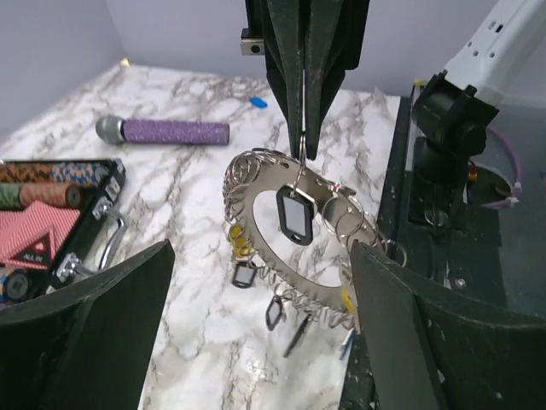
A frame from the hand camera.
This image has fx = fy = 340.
| the microphone at x=114, y=130 width estimate | 1.6 inches |
| the microphone at x=114, y=130 len | 9.3 inches |
| spatial distance the black key at x=296, y=209 to the microphone at x=114, y=130 | 20.1 inches |
